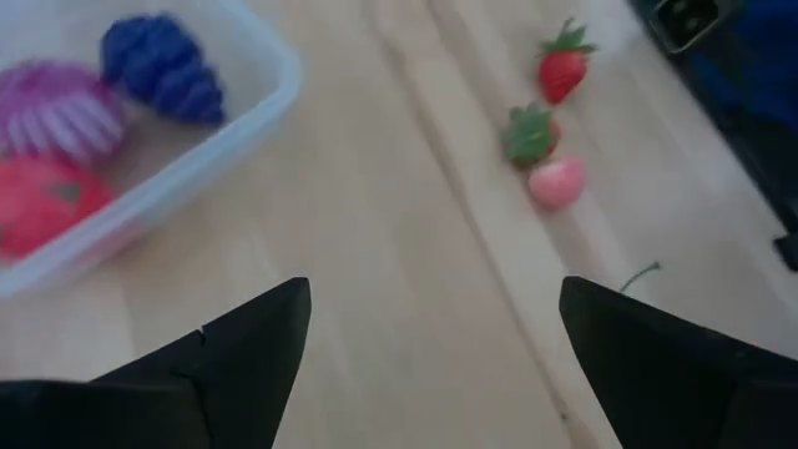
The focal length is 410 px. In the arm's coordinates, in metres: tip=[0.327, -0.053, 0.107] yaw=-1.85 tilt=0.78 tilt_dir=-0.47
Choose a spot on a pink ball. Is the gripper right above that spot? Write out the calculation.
Pink ball: at (557, 176)
Going straight down, the gripper lands at: (381, 351)
Gap right in the image: about 0.102 m
Gap up in the image: about 0.100 m
Image right, in the arm's axes = (cos(yaw), sin(yaw)) = (cos(-1.85), sin(-1.85)) = (-0.276, -0.961)
Image up, in the arm's axes = (-sin(yaw), cos(yaw)) = (0.961, -0.276)
Move = gap right * image right + gap up * image up = 0.102 * (-0.276, -0.961) + 0.100 * (0.961, -0.276) = (0.068, -0.126) m
Target = tip + move = (0.327, -0.053) + (0.068, -0.126) = (0.395, -0.179) m
Length of the move = sqrt(0.068^2 + (-0.126)^2) = 0.143 m
Lined up (within 0.02 m)? 0.143 >= 0.02, so no
